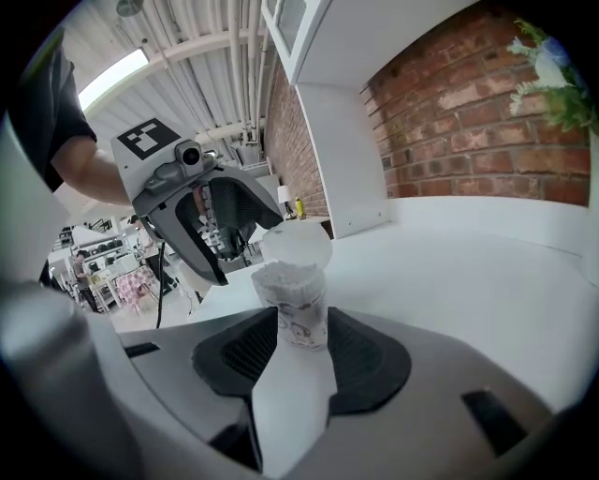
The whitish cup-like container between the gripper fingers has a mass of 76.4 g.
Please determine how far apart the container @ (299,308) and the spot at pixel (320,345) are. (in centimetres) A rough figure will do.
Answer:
5
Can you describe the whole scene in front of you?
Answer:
A gripper with black ridged fingers is in the foreground around a whitish cup-like container above a white surface, and a second grey gripper held by a person is on the left. A brick wall with some flowers is on the right. Behind, there is a large room with a white ceiling, exposed pipes and cluttered shelves.
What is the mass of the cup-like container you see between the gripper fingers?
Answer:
76.4 g
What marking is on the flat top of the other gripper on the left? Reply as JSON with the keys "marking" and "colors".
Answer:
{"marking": "square fiducial-style pattern of blocks", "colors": ["black", "white"]}
